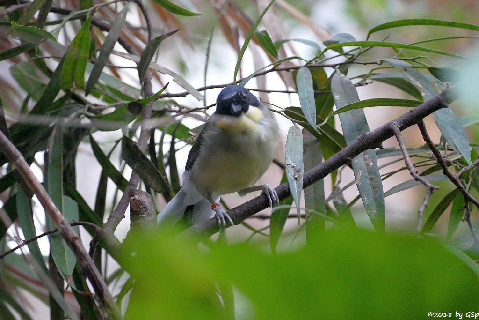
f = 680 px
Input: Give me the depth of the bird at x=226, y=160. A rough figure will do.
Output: About 0.71 meters.
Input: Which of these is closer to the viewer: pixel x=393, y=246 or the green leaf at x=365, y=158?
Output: Pixel x=393, y=246.
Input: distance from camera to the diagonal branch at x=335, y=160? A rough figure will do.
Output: About 0.57 meters.
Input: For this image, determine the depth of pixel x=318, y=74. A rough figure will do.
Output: About 0.73 meters.
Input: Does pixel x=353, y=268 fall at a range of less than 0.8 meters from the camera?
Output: Yes.
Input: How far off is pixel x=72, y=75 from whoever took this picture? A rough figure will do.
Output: About 0.70 meters.
